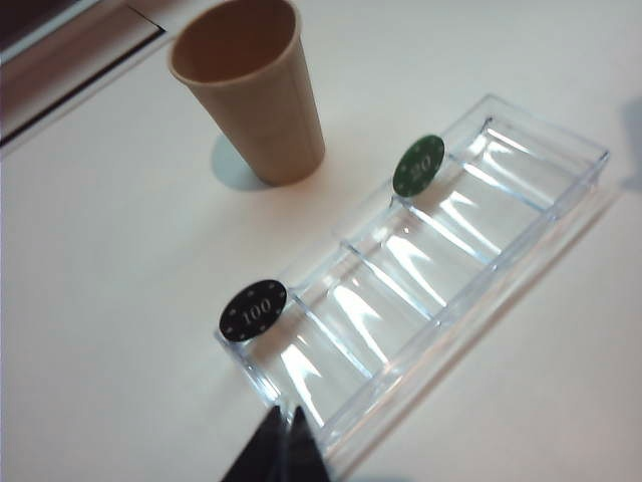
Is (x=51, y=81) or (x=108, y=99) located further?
(x=51, y=81)

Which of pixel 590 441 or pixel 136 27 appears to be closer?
pixel 590 441

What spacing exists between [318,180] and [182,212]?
0.10 meters

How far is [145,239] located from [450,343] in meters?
0.20

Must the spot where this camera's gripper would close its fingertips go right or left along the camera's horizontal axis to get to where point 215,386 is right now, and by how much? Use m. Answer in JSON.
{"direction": "left", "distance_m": 0.050}

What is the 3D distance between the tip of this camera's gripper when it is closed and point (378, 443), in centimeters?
12.5

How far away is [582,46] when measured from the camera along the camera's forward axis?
303mm

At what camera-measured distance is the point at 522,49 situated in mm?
314

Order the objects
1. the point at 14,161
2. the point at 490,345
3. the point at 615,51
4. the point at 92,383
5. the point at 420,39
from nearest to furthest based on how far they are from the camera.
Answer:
the point at 490,345 → the point at 92,383 → the point at 615,51 → the point at 420,39 → the point at 14,161

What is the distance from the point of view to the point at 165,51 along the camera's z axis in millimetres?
420

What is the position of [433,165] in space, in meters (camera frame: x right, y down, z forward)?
(0.060, -0.044, 0.261)

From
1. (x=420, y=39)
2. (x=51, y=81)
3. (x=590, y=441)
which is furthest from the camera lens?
(x=51, y=81)

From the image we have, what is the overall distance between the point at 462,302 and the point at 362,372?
0.201ft

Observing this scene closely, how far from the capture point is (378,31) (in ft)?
1.19

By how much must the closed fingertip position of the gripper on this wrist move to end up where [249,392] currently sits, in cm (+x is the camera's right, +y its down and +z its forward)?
(-3.1, 3.8, 13.6)

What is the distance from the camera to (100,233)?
0.32m

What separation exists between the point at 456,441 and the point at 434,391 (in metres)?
0.02

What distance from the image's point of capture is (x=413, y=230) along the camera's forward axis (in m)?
0.26

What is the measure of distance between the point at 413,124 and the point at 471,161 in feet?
0.16

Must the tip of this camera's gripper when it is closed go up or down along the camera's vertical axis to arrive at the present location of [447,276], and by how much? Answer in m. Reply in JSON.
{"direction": "up", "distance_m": 0.020}

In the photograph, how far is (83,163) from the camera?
1.187ft

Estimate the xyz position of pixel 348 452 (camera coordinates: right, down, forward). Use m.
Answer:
(0.009, 0.094, 0.205)

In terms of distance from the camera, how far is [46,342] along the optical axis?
0.28 metres

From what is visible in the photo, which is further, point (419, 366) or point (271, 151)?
point (271, 151)

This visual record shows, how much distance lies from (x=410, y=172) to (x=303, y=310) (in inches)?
3.78

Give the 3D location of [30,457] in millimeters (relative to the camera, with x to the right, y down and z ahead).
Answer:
(-158, 114, 240)

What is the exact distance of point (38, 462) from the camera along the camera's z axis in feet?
0.78
